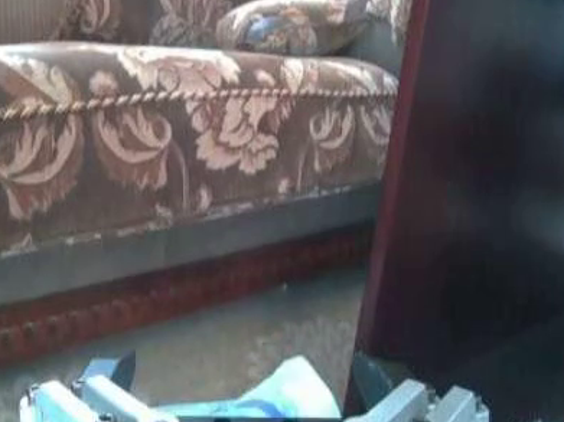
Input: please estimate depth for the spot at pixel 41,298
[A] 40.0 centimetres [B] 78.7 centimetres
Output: [B]
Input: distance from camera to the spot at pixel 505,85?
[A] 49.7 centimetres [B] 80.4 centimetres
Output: [B]
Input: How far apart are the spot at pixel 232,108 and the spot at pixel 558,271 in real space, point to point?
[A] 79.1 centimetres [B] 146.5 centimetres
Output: [A]
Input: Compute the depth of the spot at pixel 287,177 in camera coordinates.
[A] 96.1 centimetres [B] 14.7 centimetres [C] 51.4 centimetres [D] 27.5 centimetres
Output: [A]
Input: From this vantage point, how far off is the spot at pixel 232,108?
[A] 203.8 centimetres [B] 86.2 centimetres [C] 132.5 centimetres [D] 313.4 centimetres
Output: [B]
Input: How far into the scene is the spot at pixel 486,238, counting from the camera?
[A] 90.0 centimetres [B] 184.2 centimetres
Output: [A]
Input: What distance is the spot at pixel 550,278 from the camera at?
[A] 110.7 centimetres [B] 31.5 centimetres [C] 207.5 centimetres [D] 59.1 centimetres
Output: [A]
